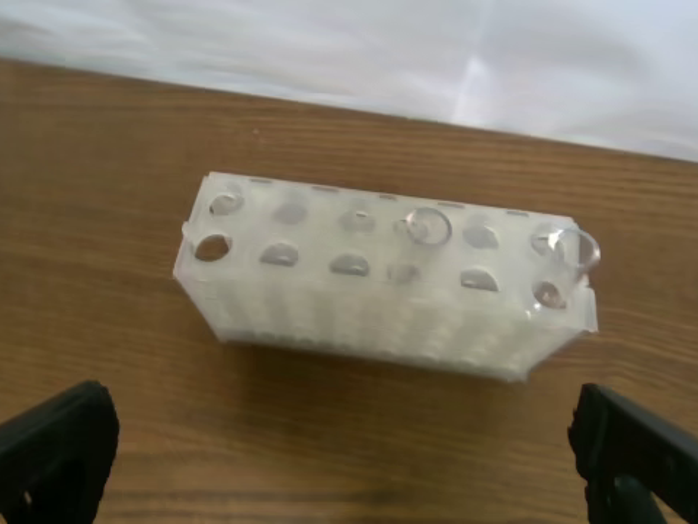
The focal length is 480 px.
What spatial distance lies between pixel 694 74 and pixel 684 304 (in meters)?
0.144

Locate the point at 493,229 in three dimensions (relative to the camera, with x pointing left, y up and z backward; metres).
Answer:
(-0.065, 0.015, -0.214)

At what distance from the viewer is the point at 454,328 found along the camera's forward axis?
0.729 feet

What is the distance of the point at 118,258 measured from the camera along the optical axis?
1.012 feet

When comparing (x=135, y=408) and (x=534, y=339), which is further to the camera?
(x=135, y=408)

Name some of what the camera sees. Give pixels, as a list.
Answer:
- clear test tube rack [380,291]

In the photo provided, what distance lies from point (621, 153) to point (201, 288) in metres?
0.322

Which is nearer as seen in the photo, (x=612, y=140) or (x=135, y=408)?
(x=135, y=408)

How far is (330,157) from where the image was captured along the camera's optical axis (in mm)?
351

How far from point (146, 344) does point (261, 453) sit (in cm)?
9.5

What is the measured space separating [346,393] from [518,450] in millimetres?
98

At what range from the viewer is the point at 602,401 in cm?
8.9

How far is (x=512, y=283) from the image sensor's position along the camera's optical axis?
0.204m

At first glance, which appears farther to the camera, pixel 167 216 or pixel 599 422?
pixel 167 216

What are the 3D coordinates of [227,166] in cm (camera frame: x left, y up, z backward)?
(8.8, 6.9, -34.6)

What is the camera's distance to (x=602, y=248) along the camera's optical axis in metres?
0.320

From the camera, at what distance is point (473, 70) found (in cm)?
32.3

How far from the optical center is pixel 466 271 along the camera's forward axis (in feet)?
0.673
